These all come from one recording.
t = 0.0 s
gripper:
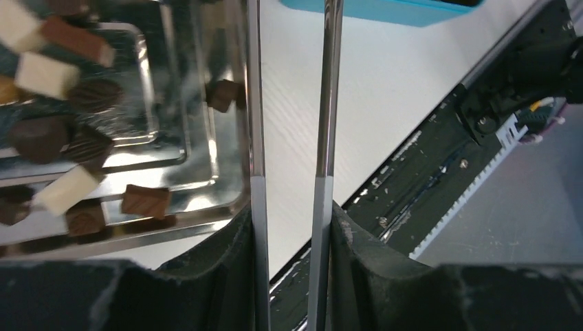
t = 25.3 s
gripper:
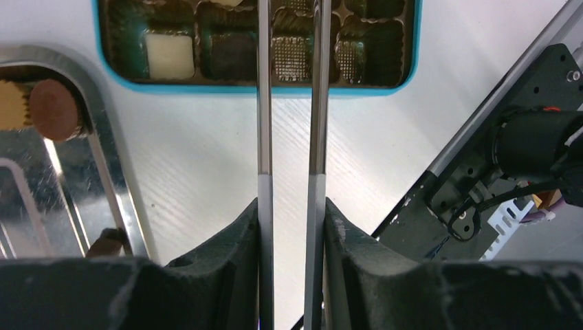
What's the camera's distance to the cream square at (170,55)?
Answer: Around 18.5 cm.
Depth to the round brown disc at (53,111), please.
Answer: Around 17.9 cm.
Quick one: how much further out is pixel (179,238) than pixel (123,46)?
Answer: Around 6.6 cm.
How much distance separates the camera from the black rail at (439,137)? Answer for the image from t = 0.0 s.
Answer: Around 34.7 cm.
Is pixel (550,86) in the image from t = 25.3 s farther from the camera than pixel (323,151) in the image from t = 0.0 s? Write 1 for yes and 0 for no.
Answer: 1
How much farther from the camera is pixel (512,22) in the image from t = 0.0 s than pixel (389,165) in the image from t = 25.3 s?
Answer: 9.0 cm.
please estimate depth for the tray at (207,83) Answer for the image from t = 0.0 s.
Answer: Around 24.8 cm.
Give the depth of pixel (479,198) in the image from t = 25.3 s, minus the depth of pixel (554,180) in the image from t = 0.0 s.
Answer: -16.8 cm.
